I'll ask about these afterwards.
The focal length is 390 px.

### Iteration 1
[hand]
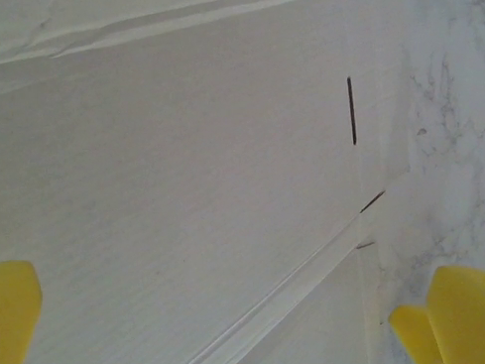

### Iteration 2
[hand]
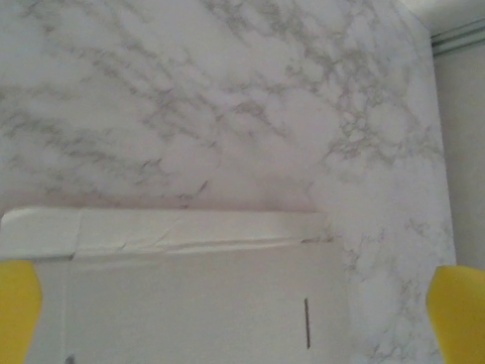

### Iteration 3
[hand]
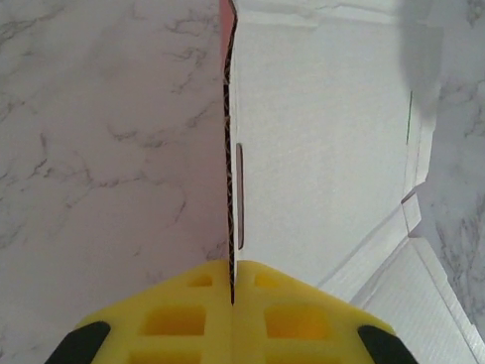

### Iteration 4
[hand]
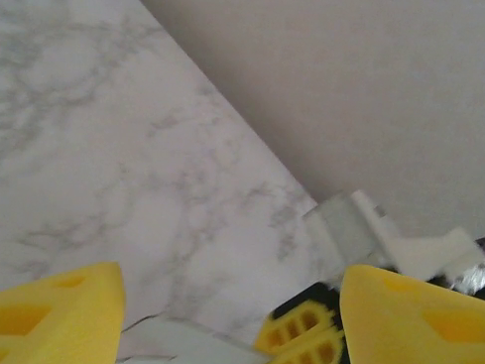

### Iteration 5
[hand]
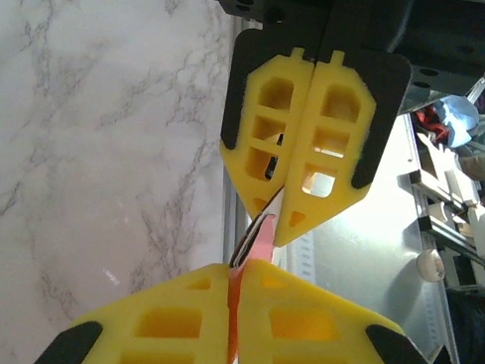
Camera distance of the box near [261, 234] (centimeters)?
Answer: 11.0 cm.
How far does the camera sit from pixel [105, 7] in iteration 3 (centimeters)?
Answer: 28.4 cm.
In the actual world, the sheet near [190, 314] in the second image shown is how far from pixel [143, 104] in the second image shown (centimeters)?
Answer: 13.1 cm.
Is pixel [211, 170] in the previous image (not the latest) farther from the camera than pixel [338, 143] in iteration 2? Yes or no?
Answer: Yes.
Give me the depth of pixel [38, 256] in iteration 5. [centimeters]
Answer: 28.8 cm.
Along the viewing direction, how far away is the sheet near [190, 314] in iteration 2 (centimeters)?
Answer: 24.2 cm.
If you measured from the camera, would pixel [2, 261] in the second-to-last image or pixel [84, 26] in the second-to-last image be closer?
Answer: Pixel [2, 261] in the second-to-last image.
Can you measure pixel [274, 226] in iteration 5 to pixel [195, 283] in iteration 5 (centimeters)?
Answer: 5.0 cm.
